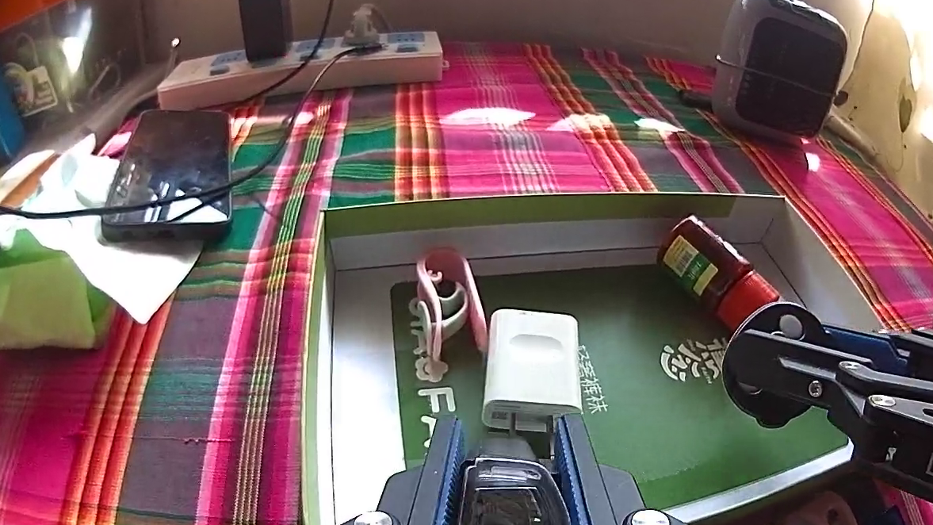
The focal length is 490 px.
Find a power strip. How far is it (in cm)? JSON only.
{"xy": [212, 81], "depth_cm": 32.1}
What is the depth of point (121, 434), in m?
0.146
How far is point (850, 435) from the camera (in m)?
0.105
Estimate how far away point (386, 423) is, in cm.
16.5
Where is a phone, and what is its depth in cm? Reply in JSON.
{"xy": [177, 152], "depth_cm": 24.8}
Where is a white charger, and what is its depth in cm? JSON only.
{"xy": [534, 374], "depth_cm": 16.3}
